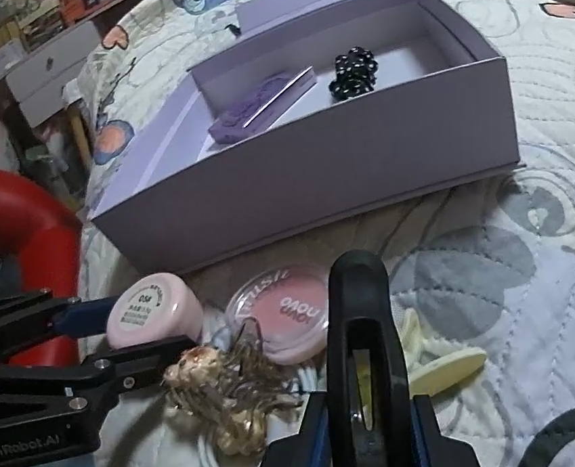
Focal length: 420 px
the spot at [198, 179] distance from viewpoint (inches): 7.7
range to the spot at [401, 334] (inches): 6.1
camera range to the spot at [129, 51] (inches): 27.4
camera depth of the spot at [462, 212] (inches): 7.1
the spot at [429, 265]/the spot at [565, 452] farther from lens: spot at [429, 265]
the spot at [63, 354] depth (inches): 24.4
